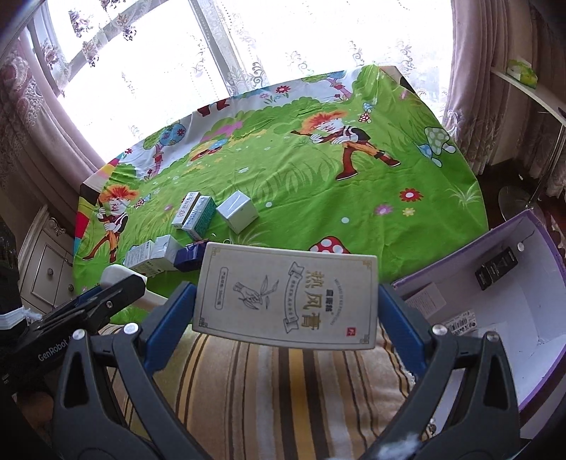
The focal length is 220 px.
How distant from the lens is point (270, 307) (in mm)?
100

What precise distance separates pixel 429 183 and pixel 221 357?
1.125ft

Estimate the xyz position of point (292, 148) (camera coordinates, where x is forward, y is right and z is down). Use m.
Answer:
(0.422, 0.011, -0.143)

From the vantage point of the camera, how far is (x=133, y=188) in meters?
0.53

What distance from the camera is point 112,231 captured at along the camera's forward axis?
1.405 ft

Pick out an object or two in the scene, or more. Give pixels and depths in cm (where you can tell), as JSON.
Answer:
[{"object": "striped cushion", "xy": [283, 396], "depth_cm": 10.6}, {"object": "open purple box", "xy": [502, 300]}, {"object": "flat cream carton", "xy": [286, 293], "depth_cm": 10.2}]

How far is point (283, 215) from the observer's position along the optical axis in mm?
319

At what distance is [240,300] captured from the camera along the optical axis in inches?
4.00

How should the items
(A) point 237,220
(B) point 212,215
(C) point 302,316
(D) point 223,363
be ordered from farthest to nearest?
(B) point 212,215 > (A) point 237,220 > (D) point 223,363 > (C) point 302,316

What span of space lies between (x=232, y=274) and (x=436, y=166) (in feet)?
1.12

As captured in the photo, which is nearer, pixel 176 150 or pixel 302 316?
pixel 302 316

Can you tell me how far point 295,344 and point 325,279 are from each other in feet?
0.12

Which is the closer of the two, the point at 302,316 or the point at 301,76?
the point at 302,316

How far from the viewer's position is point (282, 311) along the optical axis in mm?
98

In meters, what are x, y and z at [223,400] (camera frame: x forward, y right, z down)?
(0.107, -0.043, 0.125)

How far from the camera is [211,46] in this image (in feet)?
1.71

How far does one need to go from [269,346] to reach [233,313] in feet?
0.24

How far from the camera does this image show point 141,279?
0.13 meters
